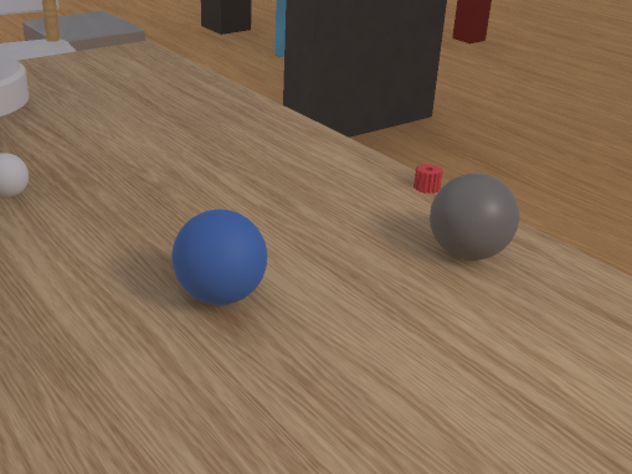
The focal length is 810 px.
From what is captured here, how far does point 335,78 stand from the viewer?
2.413 m

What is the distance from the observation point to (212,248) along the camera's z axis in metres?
0.452

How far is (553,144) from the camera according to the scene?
2562mm

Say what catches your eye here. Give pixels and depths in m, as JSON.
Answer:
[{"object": "ball", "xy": [474, 216], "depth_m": 0.515}, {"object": "gear", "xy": [427, 179], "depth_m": 0.636}]

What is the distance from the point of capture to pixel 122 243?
547mm

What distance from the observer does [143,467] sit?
0.363m

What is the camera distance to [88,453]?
368mm

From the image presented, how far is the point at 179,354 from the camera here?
44.0cm

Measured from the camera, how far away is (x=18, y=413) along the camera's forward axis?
38.9cm
